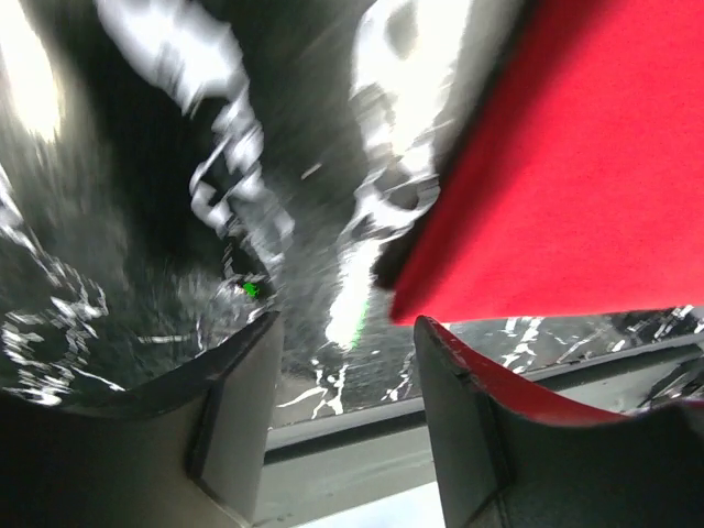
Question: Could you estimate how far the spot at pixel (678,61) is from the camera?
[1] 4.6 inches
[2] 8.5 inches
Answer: [1]

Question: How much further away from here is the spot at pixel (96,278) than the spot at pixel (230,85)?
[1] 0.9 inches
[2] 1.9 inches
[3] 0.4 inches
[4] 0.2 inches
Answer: [1]

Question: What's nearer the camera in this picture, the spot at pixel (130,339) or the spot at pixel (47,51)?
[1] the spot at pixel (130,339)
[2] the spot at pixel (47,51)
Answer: [2]

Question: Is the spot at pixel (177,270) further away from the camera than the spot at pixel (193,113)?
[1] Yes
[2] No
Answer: [1]

